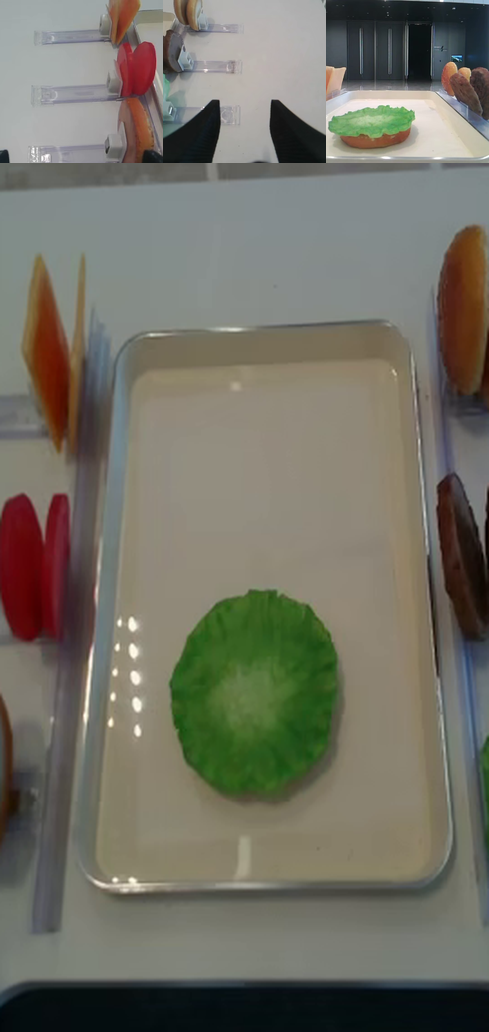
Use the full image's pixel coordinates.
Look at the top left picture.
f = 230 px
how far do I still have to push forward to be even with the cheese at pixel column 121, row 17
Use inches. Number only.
13.7
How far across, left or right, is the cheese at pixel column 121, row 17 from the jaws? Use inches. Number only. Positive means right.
3.5
